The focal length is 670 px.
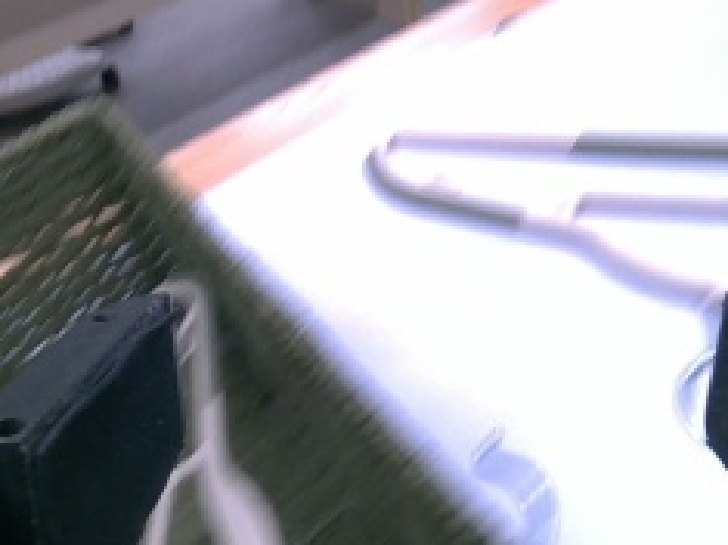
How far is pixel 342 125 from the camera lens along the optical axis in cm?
49.2

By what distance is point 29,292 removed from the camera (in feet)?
1.142

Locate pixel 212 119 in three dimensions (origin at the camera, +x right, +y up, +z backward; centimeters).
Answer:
(-38.0, 38.3, -170.3)

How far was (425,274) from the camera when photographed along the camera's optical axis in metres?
0.377

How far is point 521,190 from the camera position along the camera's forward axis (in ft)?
1.359

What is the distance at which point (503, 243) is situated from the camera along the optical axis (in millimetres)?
384

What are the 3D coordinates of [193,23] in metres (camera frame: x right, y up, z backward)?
(-0.524, 0.767, -2.097)

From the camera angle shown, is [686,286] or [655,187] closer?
[686,286]

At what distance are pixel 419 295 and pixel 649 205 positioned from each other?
145 millimetres

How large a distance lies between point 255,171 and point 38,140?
6.78 inches

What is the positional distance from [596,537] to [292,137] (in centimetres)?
36.9

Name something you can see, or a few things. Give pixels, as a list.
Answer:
- table hanger [649, 212]

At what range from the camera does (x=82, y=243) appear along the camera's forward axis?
35.3cm

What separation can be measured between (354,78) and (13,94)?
146.4cm

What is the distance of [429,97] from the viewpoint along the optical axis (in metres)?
0.500

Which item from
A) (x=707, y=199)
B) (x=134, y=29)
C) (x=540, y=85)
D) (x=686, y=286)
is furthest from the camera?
(x=134, y=29)

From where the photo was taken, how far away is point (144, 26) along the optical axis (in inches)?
84.07

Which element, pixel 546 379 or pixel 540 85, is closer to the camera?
pixel 546 379
